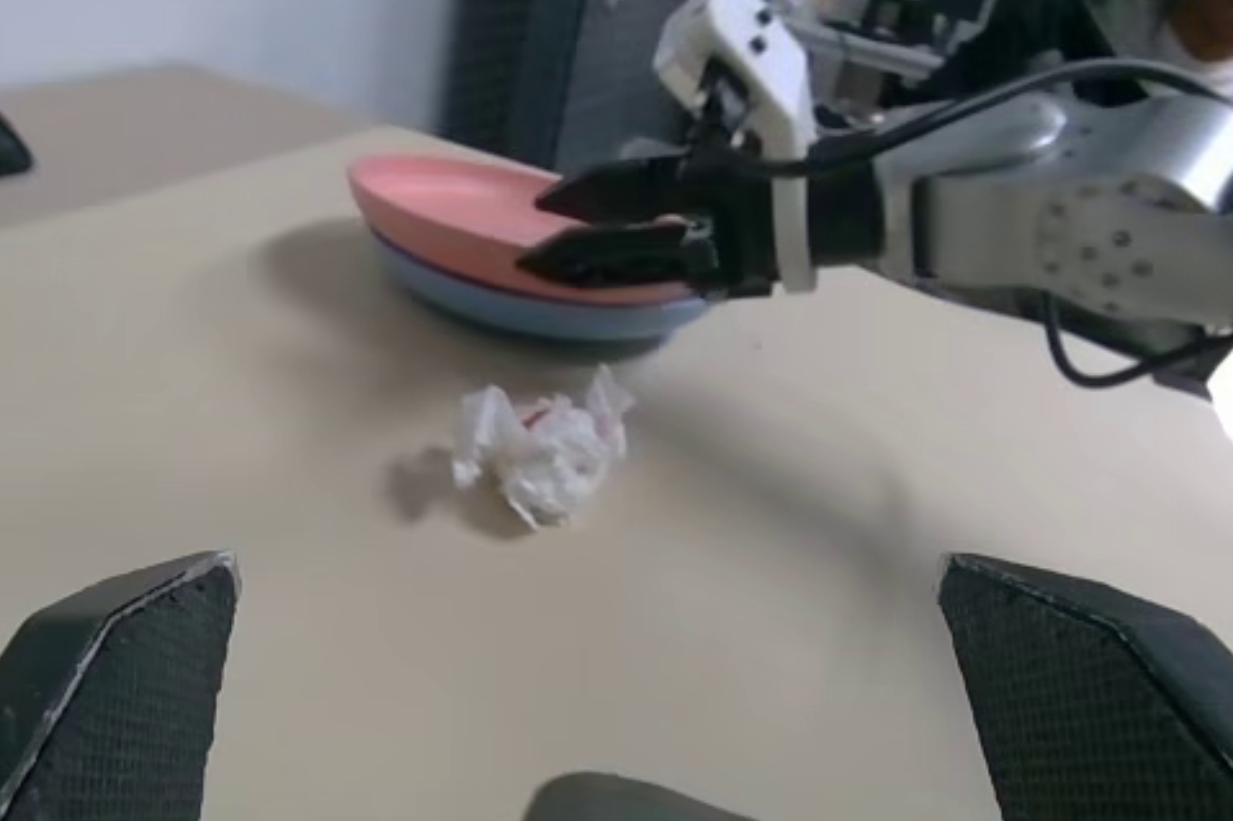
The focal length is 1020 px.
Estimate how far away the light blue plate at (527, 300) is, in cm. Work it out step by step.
Actual span ~ 13.6 cm
Endpoints: (395, 274), (675, 330)
Apparent span = sqrt((675 - 395)**2 + (330 - 274)**2) = 286 px
Distance = focal length * actual span / apparent span = 1020 * 13.6 / 286 = 48.5 cm
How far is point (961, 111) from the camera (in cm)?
35.5
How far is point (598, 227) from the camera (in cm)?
42.2
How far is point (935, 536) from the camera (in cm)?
39.9
